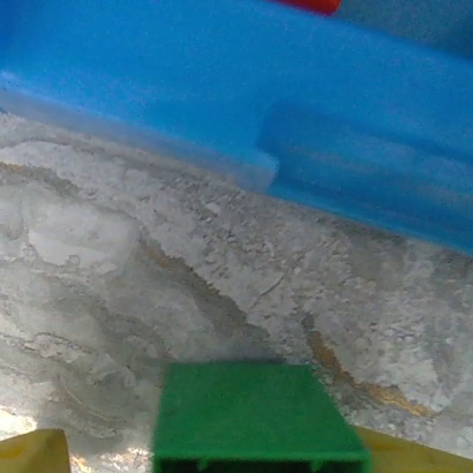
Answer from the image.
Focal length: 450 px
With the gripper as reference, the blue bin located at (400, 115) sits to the right.
